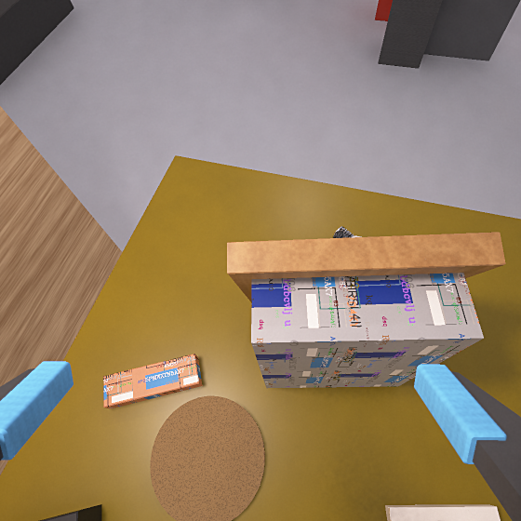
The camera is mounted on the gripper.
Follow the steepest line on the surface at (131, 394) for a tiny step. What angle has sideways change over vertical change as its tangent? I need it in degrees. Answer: 89
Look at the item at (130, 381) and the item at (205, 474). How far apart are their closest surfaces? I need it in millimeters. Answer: 10
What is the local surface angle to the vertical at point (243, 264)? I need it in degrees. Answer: 75
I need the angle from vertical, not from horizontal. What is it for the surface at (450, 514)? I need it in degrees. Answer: 90
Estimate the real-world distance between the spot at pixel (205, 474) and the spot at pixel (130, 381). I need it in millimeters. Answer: 100
